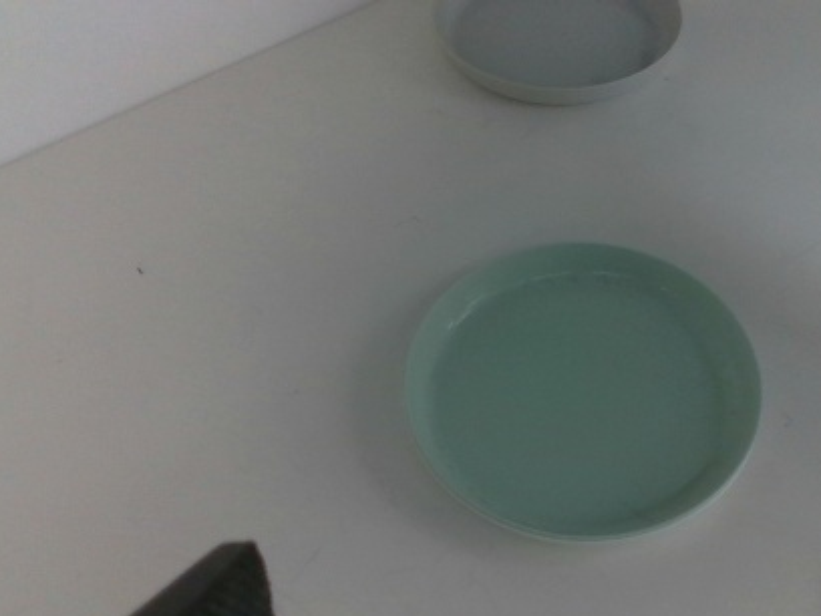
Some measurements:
Measured across, the green bowl seen at [584, 383] comes to 18 centimeters.
Measured in 3D, the distance from the green bowl seen at [584, 383] to the white bowl seen at [550, 51] is 34 centimeters.
The camera sees the green bowl seen at [584, 383] at a depth of 49 centimeters.
